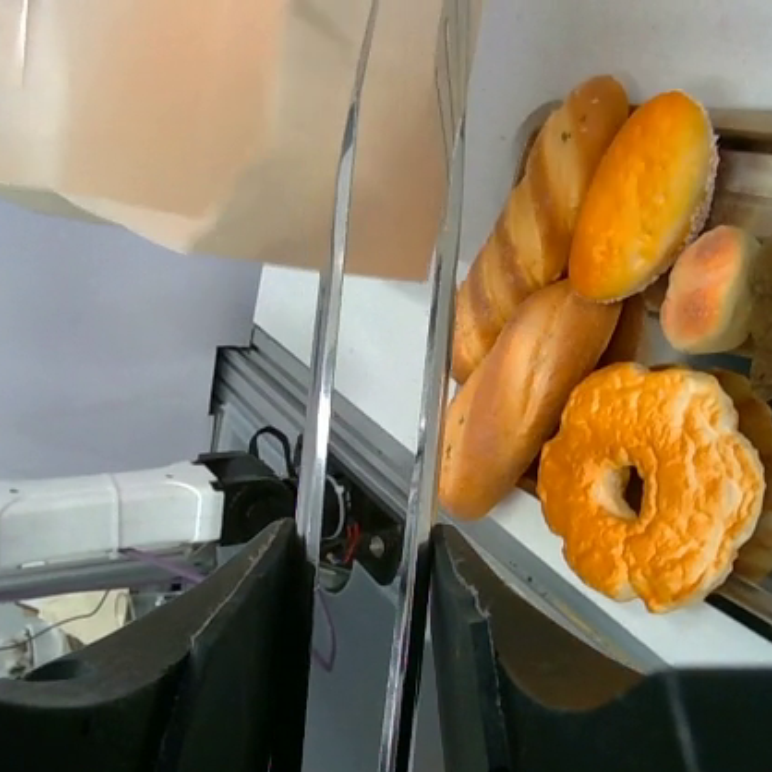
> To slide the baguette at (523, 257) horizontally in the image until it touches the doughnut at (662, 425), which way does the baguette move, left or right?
Right.
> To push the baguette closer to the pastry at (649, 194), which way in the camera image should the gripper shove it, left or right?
Right.
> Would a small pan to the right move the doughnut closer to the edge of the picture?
No.
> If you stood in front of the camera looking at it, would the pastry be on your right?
No.
